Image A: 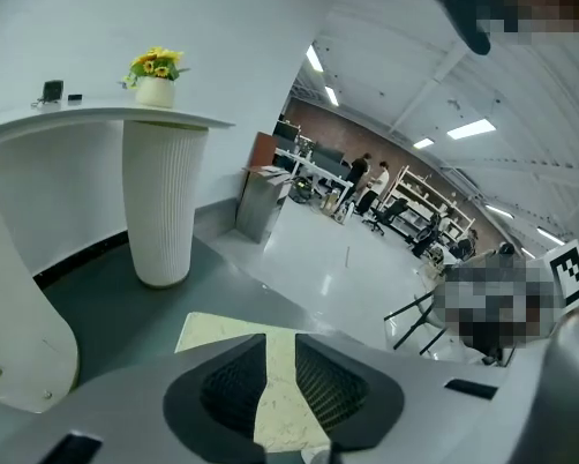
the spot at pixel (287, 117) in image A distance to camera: 585 centimetres.
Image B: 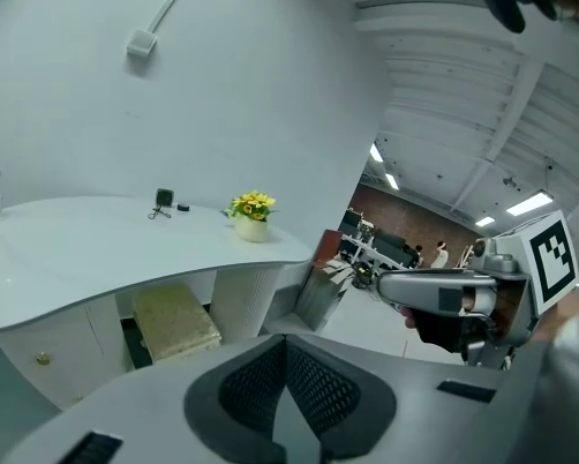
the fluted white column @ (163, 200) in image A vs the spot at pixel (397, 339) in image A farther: The spot at pixel (397, 339) in image A.
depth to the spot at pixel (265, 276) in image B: 63 centimetres.
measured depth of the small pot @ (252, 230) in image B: 58 centimetres.
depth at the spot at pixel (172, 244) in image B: 39 centimetres.
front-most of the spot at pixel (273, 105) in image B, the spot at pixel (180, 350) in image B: The spot at pixel (180, 350) in image B.
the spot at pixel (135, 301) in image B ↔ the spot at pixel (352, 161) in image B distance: 183 centimetres.
